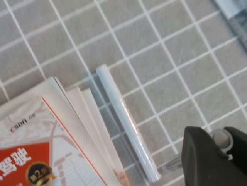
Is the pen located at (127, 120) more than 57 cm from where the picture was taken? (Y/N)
N.

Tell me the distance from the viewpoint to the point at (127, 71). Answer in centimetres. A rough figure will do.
Roughly 28 cm from the viewpoint.

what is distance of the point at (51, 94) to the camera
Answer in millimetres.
250 mm from the camera.

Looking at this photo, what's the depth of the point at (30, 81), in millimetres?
276 mm or so.

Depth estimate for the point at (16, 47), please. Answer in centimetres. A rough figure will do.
28 cm from the camera.

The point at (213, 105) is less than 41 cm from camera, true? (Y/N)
Y.

